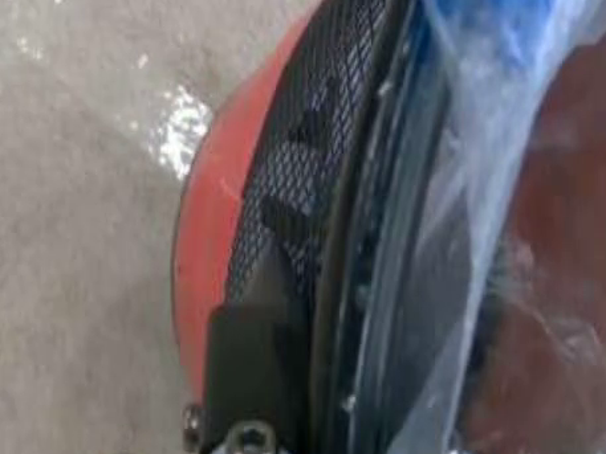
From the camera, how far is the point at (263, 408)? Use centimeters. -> 10.4 centimeters
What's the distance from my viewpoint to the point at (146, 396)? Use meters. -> 0.391 meters
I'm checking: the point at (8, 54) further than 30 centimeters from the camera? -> yes
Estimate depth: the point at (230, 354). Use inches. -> 4.4 inches
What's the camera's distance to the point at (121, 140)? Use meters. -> 0.413 meters
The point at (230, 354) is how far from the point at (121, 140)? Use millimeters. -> 326 millimeters
